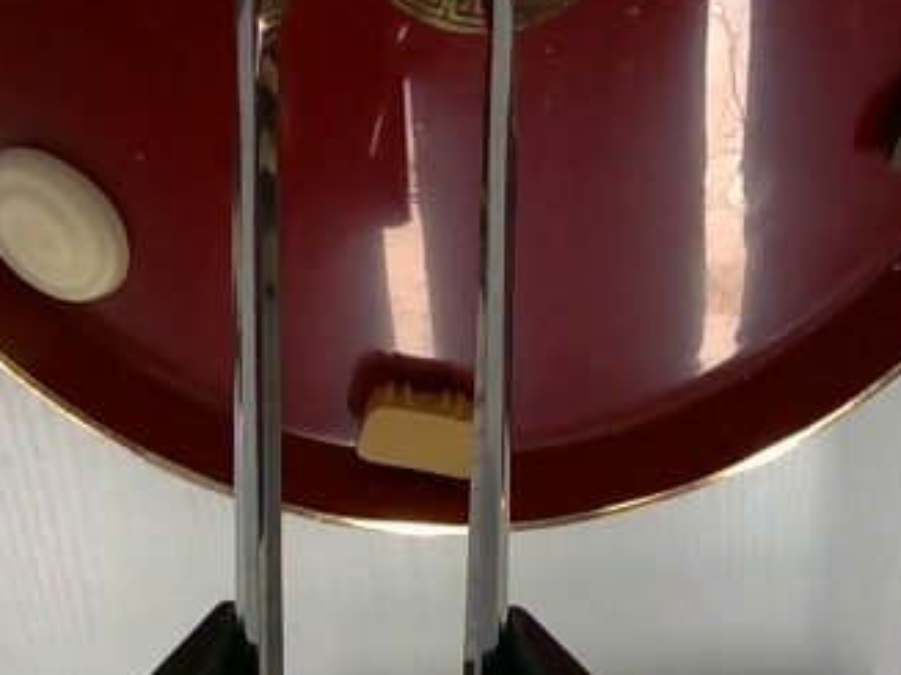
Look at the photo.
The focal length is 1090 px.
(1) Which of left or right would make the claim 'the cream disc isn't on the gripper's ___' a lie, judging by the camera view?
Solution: left
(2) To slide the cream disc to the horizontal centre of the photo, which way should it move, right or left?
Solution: right
